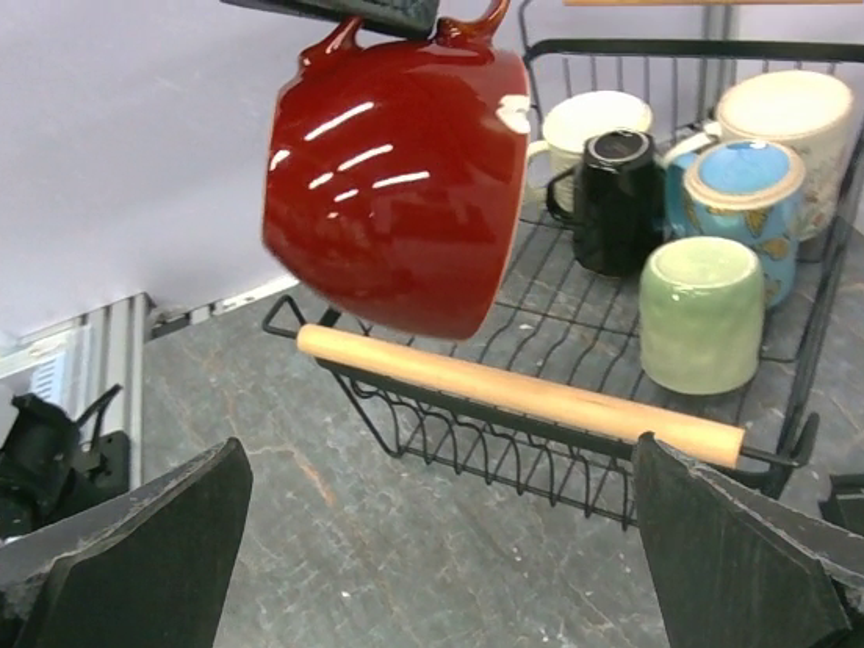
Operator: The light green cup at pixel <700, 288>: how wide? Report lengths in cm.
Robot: Around 8.2 cm across.
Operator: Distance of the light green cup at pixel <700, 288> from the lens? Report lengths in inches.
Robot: It's about 17.9 in away.
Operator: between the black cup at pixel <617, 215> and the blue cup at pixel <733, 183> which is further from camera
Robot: The farther one is the black cup.
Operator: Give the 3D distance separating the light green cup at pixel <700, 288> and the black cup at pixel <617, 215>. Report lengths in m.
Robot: approx 0.146 m
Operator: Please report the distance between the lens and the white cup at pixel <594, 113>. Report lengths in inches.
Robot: I'd say 24.7 in.
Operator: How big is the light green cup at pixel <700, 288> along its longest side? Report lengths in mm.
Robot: I'd put the light green cup at pixel <700, 288> at 116 mm.
